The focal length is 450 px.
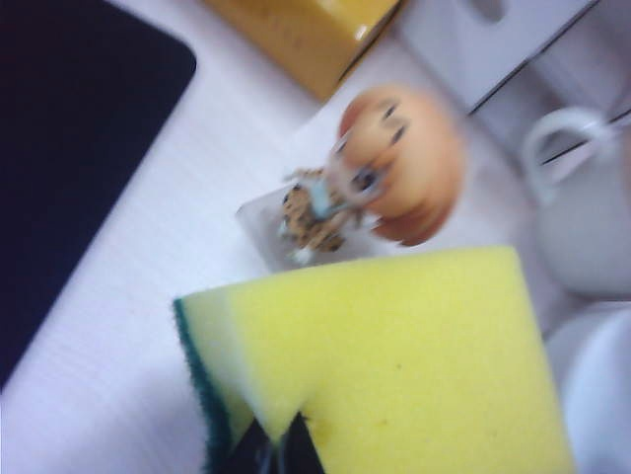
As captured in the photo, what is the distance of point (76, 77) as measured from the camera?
0.210 m

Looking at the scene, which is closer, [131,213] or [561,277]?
[131,213]

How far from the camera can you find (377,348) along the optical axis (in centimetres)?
11.0

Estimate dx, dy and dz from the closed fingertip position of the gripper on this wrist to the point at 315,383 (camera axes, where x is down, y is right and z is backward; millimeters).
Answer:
(-4, 8, -4)

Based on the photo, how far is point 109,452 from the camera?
0.563 feet

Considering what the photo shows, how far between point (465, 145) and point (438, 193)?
0.157 meters

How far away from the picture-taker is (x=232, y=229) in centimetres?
21.8

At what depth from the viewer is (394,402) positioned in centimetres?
10.8

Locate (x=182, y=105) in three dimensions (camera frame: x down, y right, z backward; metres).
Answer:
(-0.066, -0.070, -0.229)

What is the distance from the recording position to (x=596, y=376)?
20.5cm

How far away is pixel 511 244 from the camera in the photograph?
0.923 ft

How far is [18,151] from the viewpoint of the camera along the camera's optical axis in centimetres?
19.0

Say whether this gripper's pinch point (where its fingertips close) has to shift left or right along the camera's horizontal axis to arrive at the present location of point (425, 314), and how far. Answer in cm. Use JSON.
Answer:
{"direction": "right", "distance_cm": 3.7}

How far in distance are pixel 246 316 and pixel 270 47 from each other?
0.618 ft

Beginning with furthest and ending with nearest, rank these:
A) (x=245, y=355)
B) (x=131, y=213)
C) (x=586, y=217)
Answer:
(x=586, y=217) > (x=131, y=213) > (x=245, y=355)

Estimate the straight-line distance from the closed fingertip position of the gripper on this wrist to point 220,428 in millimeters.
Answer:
17

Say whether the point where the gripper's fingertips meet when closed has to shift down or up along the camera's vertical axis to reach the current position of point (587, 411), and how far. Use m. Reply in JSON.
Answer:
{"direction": "down", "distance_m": 0.040}

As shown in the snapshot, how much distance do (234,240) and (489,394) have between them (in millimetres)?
135

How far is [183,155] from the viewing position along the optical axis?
0.221 m

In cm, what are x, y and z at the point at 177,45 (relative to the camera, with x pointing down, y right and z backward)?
(-9.9, -7.5, -23.5)

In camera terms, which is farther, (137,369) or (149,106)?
(149,106)

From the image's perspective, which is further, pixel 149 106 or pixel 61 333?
pixel 149 106

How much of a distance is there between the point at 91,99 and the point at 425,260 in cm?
17.4

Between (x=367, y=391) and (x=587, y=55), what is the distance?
0.747ft

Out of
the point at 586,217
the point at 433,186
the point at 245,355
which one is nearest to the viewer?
the point at 245,355

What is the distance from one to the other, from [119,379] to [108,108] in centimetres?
12.2

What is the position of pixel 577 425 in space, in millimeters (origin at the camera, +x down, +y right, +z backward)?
(81, 110, -193)
